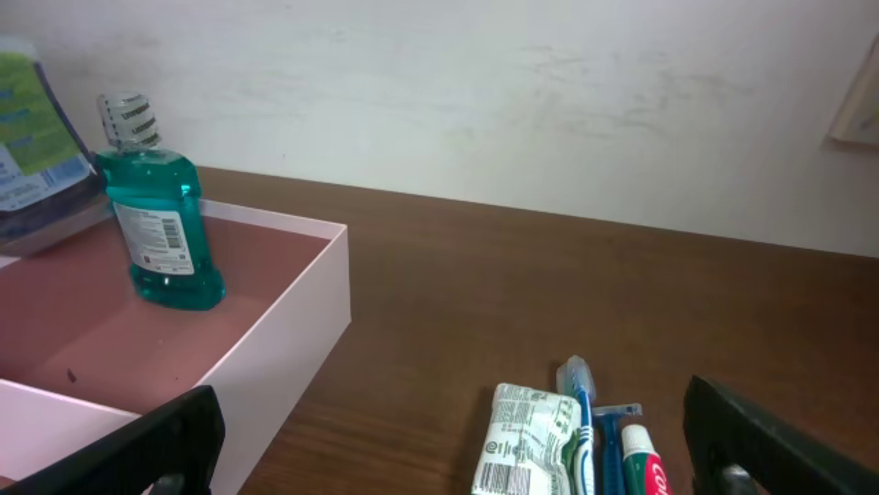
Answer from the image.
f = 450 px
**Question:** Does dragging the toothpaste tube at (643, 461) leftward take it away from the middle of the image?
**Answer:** No

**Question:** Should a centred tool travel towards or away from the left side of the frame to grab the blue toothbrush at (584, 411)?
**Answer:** Away from

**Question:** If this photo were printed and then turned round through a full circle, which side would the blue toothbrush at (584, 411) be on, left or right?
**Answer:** Right

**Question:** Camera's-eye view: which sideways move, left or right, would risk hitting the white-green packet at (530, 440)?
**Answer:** Right

